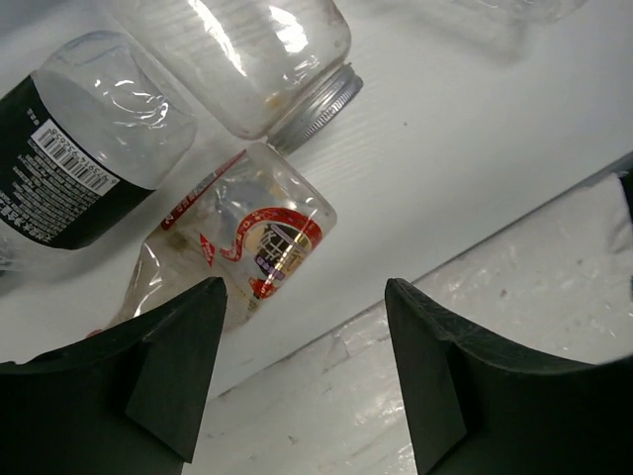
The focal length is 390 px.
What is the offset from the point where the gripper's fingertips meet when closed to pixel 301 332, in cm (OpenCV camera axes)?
(-0.5, 3.8, 8.8)

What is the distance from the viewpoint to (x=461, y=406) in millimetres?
72

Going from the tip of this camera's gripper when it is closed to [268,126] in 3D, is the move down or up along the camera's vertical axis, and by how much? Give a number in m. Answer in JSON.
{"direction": "up", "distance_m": 0.068}

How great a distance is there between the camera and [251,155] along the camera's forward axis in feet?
0.582

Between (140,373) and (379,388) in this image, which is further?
(379,388)

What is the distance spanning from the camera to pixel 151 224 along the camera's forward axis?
0.206 meters

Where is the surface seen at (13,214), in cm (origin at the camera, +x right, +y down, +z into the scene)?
(-11.3, -1.1, 14.1)

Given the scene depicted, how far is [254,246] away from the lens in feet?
0.565

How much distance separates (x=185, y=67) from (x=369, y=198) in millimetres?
125

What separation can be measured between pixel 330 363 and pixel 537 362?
0.188 m

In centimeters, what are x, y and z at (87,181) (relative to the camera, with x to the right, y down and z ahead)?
(-8.6, -2.3, 14.3)

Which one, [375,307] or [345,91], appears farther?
[375,307]

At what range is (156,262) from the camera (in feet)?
0.636

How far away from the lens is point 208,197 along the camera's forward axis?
0.593ft

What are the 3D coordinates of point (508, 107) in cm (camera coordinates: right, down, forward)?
(12.7, -9.1, 25.8)

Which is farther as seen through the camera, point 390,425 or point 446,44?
point 390,425

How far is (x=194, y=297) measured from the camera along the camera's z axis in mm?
118

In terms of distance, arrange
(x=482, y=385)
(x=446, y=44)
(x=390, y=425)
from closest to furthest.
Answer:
(x=482, y=385) → (x=446, y=44) → (x=390, y=425)

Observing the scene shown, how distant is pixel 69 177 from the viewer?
0.140 meters

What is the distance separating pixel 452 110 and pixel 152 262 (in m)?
0.201

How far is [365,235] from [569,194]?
0.535ft

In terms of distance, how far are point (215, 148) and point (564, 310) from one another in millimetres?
277

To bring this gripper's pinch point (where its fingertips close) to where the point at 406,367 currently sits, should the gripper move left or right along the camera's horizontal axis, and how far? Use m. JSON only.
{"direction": "right", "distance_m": 0.032}

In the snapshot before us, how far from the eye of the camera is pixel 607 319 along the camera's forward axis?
30.8 cm

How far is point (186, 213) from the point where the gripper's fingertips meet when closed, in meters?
0.075

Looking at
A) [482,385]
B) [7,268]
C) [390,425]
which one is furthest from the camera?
[390,425]

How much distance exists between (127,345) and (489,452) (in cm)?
7.3
